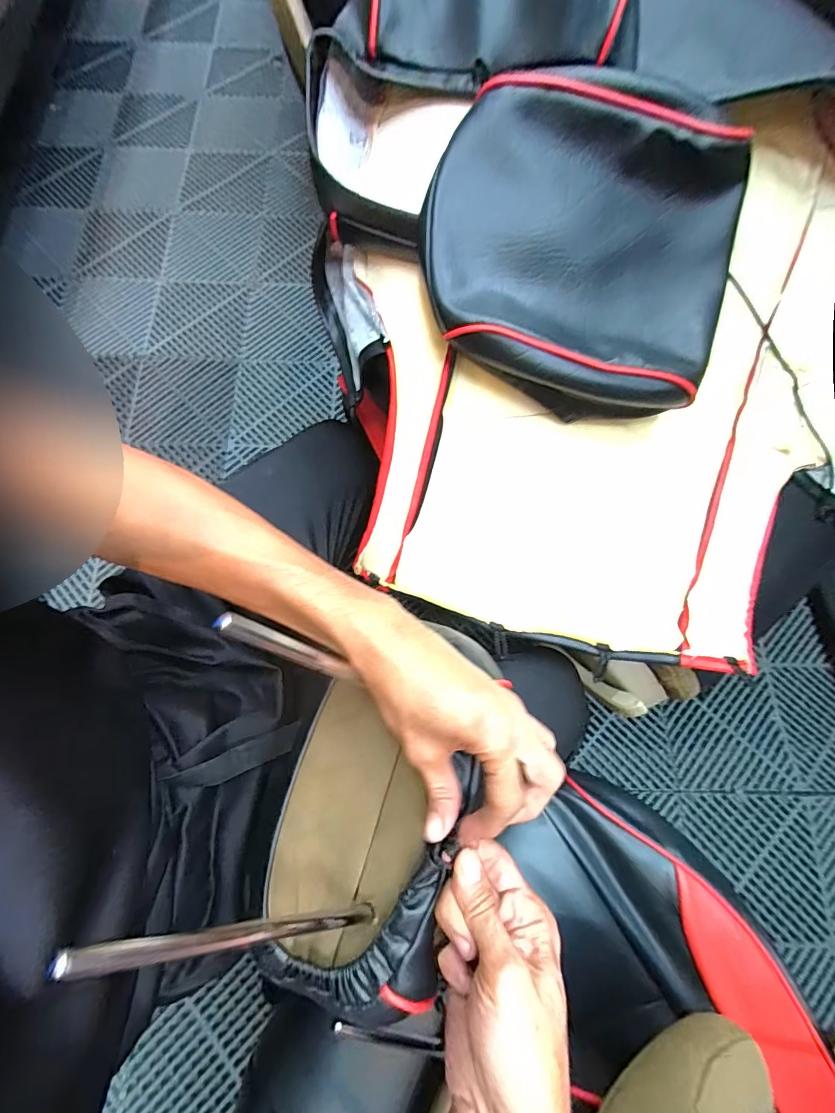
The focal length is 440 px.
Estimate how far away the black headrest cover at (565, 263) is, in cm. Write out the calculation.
Edges: (580, 66), (582, 409)
Actual span ≈ 27.9 cm
Span in the image = sqrt((582 - 580)^2 + (409 - 66)^2) = 343 px
Distance = focal length * actual span / span in the image = 440 * 27.9 / 343 = 35.8 cm
